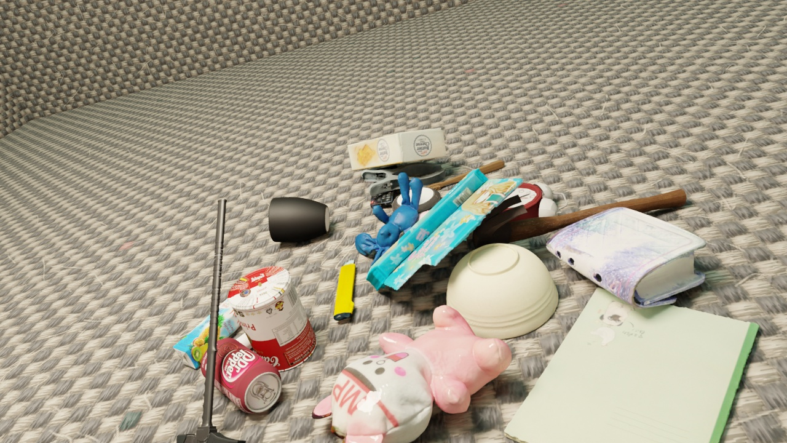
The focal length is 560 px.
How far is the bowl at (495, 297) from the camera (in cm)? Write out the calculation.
Edge pixels: (446, 292), (558, 292)
Actual size ≈ 14.9 cm
Size in the image = 558 - 446 = 112 px
Distance from the camera = focal length · actual size / size in the image = 560 · 14.9 / 112 = 74.5 cm
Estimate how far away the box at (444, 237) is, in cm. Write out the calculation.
Edge pixels: (377, 289), (497, 178)
Actual size ≈ 23.3 cm
Size in the image = √((497 - 377)² + (289 - 178)²) = 163 px
Distance from the camera = focal length · actual size / size in the image = 560 · 23.3 / 163 = 80.0 cm
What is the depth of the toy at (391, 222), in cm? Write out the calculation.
Edge pixels: (421, 180), (360, 253)
Actual size ≈ 15.8 cm
Size in the image = √((421 - 360)² + (253 - 180)²) = 95 px
Distance from the camera = focal length · actual size / size in the image = 560 · 15.8 / 95 = 93.1 cm
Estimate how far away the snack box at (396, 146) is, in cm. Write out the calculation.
Edge pixels: (349, 155), (445, 141)
Actual size ≈ 19.6 cm
Size in the image = √((445 - 349)² + (155 - 141)²) = 97 px
Distance from the camera = focal length · actual size / size in the image = 560 · 19.6 / 97 = 113.2 cm
